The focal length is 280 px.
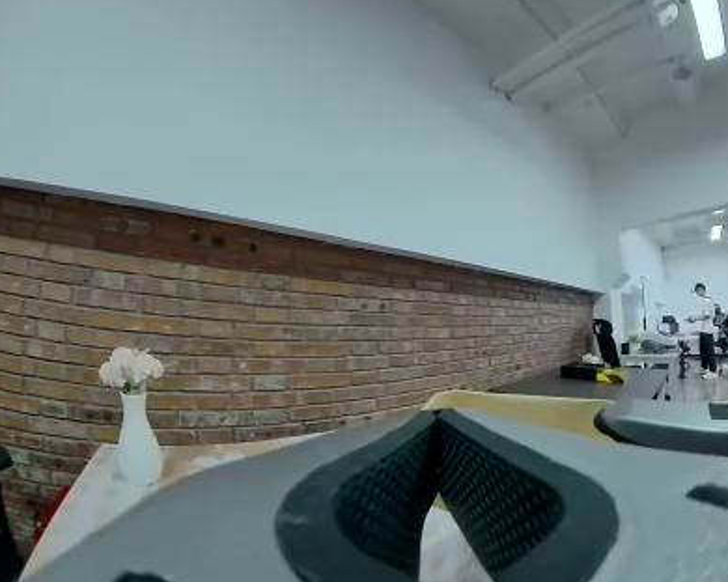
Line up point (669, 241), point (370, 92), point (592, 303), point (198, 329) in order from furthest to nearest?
point (669, 241)
point (592, 303)
point (370, 92)
point (198, 329)

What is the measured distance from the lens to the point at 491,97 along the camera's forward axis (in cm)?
159.1

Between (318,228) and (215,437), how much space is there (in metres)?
0.80

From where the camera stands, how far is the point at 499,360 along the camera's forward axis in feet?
5.16

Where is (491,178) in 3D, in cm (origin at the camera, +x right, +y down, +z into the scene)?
(74.7, -68.5, 149.0)

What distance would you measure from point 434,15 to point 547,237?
1818mm

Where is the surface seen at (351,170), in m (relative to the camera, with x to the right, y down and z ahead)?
(-0.060, -0.471, 1.068)

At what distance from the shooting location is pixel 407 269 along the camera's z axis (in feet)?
4.32

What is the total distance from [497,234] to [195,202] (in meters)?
1.43

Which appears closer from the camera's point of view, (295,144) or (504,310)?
(295,144)

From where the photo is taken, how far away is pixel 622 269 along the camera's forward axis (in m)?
2.15

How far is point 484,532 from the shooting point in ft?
0.23

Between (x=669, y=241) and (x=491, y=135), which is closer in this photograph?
(x=491, y=135)

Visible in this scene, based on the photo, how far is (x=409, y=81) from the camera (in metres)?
1.25

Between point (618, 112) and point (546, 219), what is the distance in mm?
2029

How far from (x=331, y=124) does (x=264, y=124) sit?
26.6cm

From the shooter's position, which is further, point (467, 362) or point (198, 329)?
point (467, 362)

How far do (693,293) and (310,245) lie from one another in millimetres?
7696

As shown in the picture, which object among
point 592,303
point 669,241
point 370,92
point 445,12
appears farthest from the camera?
point 669,241

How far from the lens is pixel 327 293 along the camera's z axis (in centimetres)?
113.4

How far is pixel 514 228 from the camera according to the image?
154.6 centimetres

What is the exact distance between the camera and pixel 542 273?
1663 millimetres

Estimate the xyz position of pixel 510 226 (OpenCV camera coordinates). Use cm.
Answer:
(88.1, -39.5, 152.9)
